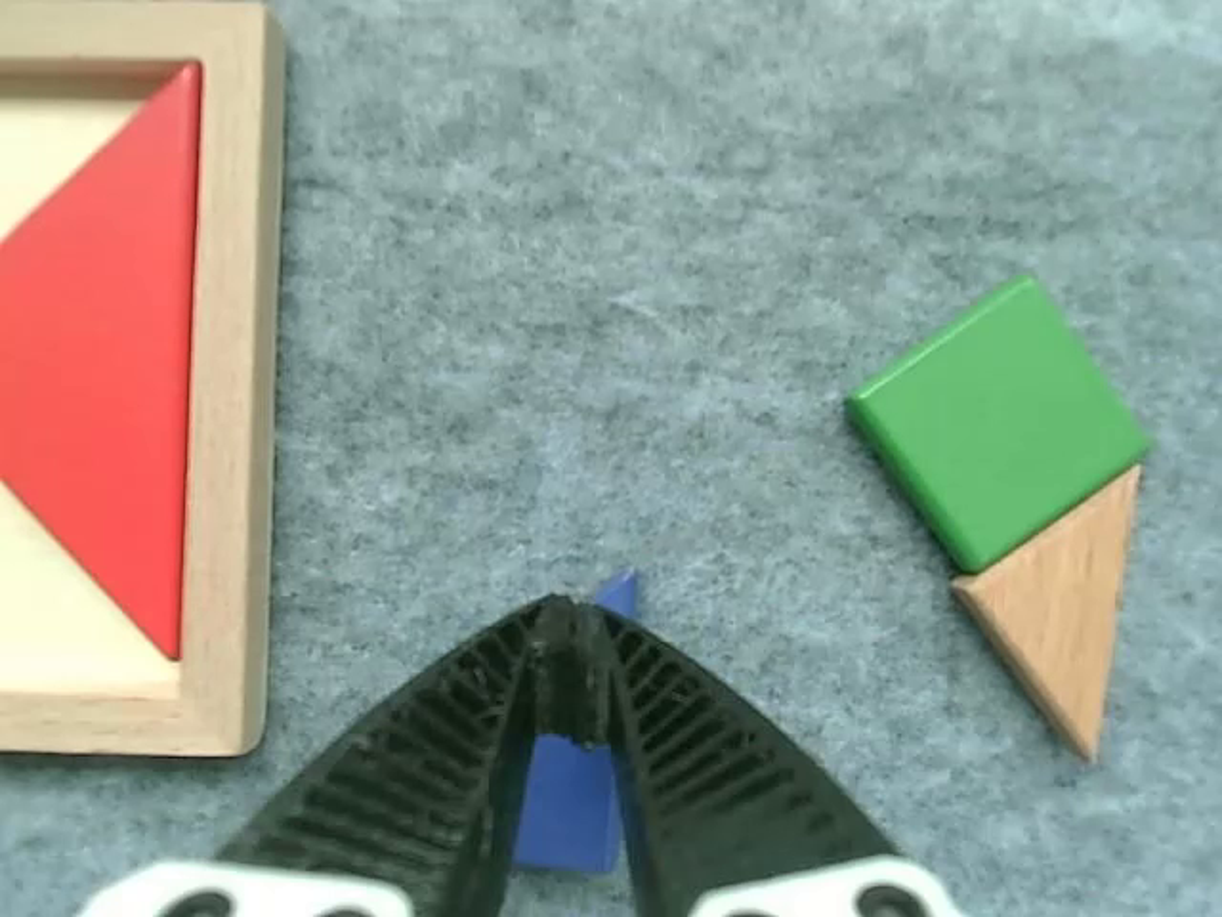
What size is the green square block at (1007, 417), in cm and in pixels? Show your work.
Real size ≈ 3.6 cm
Opposite edges: (906, 490), (1089, 359)
Size in the image = √((1089 - 906)² + (490 - 359)²) = 225 px
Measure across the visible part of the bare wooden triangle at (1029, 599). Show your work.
Real size ≈ 2.5 cm
Opposite edges: (954, 588), (1115, 612)
Size in the image = √((1115 - 954)² + (612 - 588)²) = 163 px
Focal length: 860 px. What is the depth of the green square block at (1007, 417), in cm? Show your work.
Depth = focal length · real size / size in the image = 860 · 3.6 / 225 = 13.8 cm
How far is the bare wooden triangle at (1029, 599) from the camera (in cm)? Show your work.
Depth = focal length · real size / size in the image = 860 · 2.5 / 163 = 13.2 cm
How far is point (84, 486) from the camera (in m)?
0.134
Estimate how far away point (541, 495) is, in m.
0.144
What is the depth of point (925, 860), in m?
0.142
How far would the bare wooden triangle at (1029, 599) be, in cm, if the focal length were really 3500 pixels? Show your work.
Depth = focal length · real size / size in the image = 3500 · 2.5 / 163 = 53.7 cm
